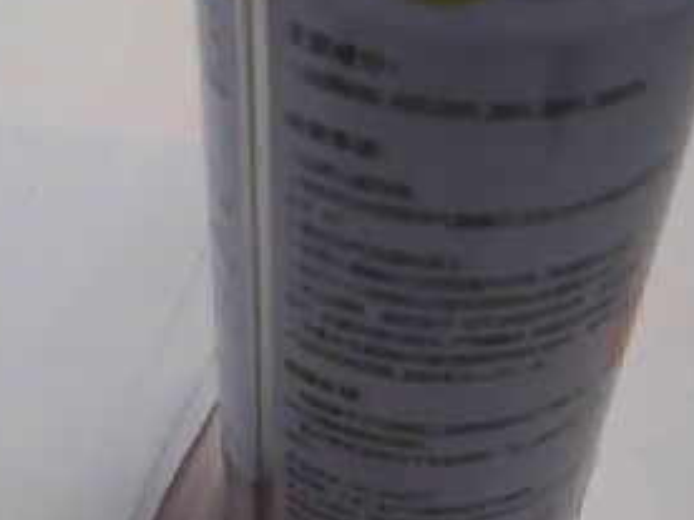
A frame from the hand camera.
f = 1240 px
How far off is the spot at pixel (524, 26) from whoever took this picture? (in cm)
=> The depth is 11.4 cm.
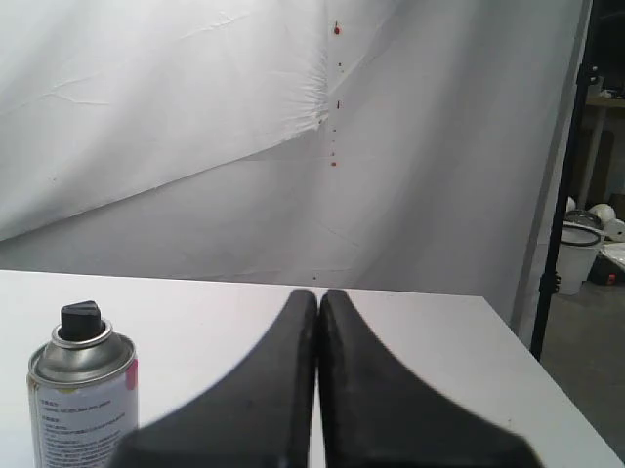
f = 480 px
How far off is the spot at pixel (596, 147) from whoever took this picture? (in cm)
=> The depth is 318.9 cm.
